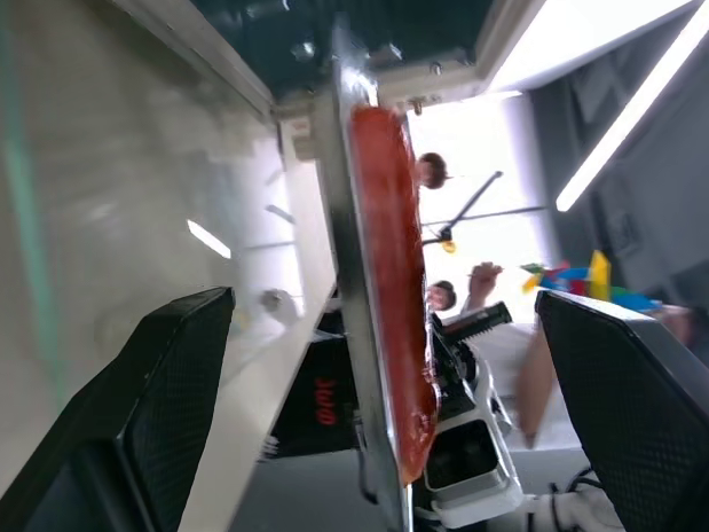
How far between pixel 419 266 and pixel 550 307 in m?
0.033

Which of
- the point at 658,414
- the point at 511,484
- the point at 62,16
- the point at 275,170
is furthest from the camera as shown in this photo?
the point at 275,170

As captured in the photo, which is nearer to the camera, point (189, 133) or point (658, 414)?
point (658, 414)

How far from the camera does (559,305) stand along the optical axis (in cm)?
9.4

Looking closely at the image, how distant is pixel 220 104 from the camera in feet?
0.915

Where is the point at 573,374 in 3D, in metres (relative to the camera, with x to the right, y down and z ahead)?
(0.042, 0.021, 0.087)

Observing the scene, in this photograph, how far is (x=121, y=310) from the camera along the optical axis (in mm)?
178

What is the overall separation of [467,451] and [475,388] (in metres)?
0.036

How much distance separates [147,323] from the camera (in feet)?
0.245

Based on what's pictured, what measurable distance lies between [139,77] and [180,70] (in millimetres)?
39

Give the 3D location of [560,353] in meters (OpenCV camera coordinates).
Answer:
(0.043, 0.018, 0.094)

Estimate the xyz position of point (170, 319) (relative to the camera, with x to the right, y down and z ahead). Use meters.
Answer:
(-0.031, 0.009, 0.075)

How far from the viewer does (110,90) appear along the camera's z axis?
0.185 m

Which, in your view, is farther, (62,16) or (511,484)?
(511,484)

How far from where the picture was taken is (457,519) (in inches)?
9.23

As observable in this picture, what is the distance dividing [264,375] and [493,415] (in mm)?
150

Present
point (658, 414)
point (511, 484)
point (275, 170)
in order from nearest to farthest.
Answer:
point (658, 414) → point (511, 484) → point (275, 170)

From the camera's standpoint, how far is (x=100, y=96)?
0.585 ft

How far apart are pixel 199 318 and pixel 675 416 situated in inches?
2.97

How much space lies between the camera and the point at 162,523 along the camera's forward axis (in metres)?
0.063

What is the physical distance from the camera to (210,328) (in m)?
0.086

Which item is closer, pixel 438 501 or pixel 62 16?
pixel 62 16

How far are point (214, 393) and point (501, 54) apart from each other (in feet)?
0.990
